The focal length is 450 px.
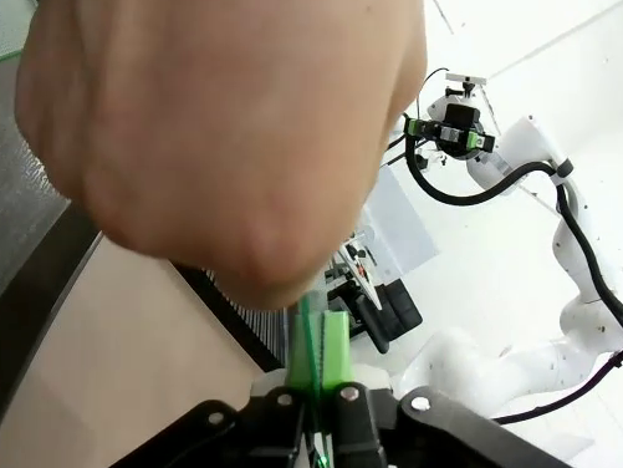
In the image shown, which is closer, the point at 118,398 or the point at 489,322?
the point at 118,398

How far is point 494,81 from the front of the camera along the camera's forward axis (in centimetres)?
396.4

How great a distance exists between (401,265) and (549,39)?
304.8 cm

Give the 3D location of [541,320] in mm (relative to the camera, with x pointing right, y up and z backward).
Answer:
(1827, -691, -3224)

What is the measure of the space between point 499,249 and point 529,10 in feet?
7.641

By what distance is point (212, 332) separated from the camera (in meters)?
0.477

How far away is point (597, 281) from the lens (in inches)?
28.30

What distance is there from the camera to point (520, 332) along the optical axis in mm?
3270

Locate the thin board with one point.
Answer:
(307, 329)

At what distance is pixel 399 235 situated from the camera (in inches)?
99.54

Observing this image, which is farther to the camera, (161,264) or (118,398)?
(161,264)

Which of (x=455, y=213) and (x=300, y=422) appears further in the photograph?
(x=455, y=213)

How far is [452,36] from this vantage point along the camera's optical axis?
147.30 inches

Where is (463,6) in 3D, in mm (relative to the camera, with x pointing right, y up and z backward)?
(1420, 2048, -3611)

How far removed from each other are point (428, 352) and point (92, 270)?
69.0 cm

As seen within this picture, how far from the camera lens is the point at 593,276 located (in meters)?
0.724

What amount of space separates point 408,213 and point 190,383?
2242mm

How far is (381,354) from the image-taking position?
306.6 cm
